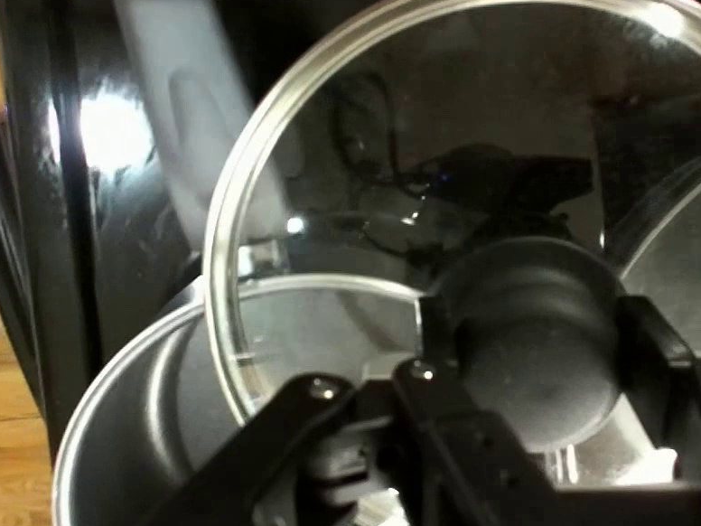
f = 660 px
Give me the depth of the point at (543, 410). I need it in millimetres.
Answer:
~148 millimetres
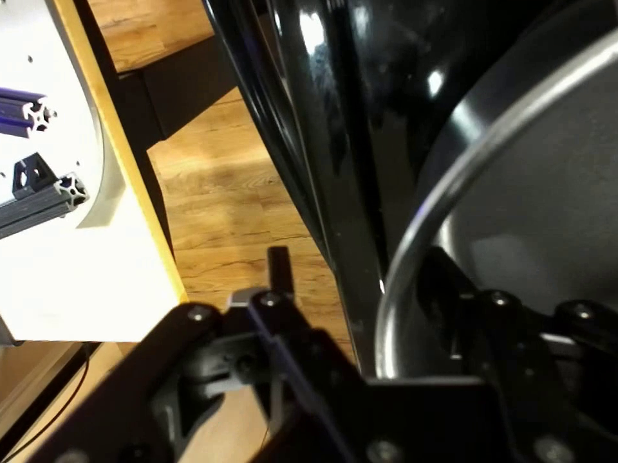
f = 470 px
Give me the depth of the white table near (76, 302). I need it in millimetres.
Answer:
~452 millimetres
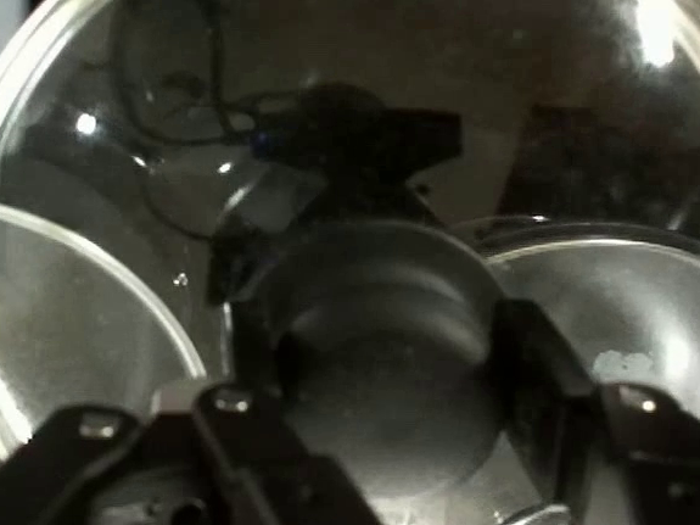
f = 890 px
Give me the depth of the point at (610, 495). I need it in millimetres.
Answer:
~117 millimetres
